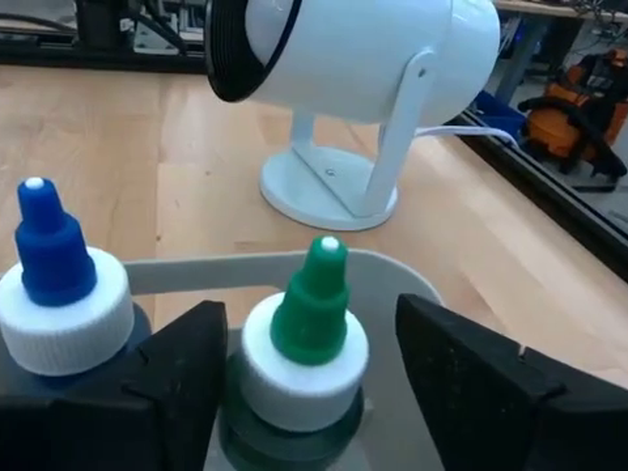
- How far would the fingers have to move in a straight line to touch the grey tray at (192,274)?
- 1.7 inches, roughly.
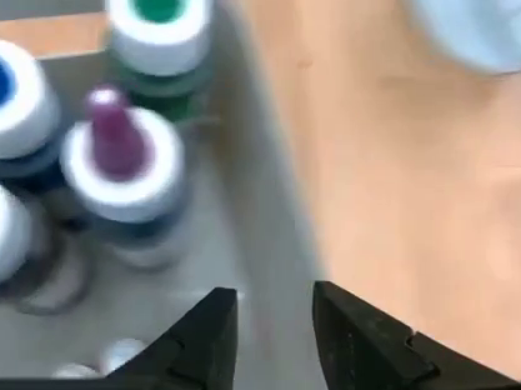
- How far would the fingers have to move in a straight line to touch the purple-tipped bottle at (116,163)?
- 2.1 inches, roughly.
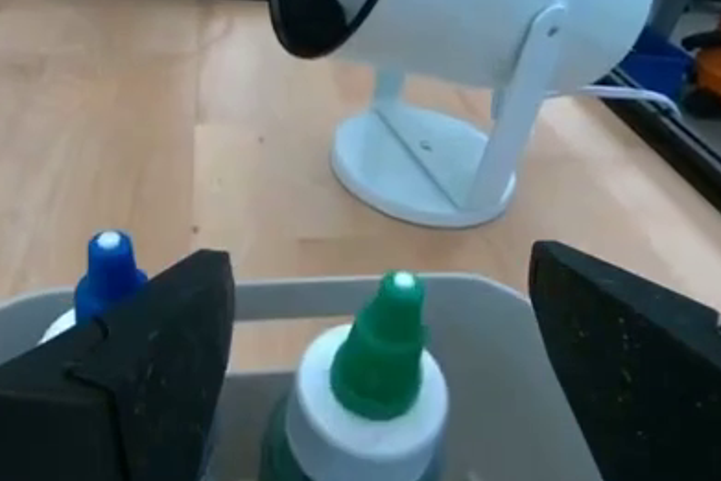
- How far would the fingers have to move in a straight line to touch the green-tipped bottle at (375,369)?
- 0.8 inches, roughly.
